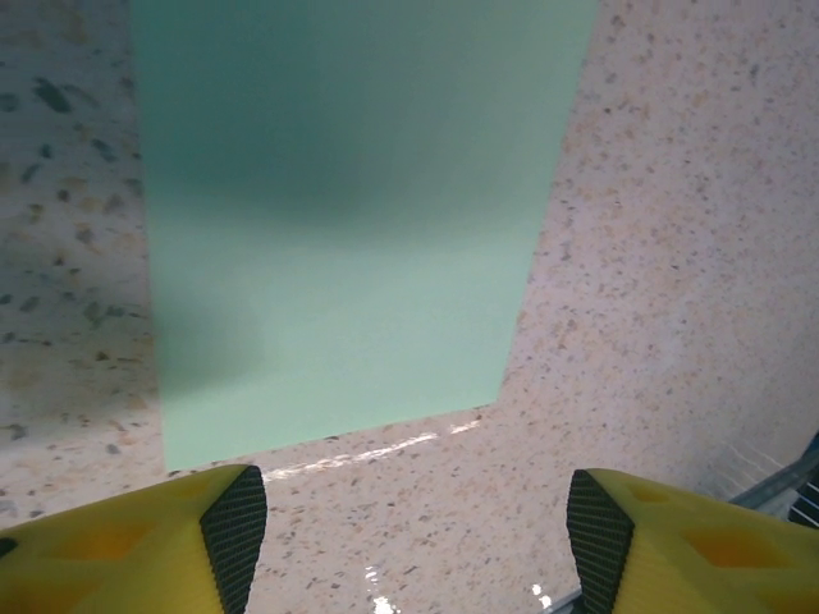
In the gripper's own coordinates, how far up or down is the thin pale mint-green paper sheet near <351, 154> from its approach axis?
Up: 0.054 meters.
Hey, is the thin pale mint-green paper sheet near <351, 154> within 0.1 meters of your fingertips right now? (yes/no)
Yes.
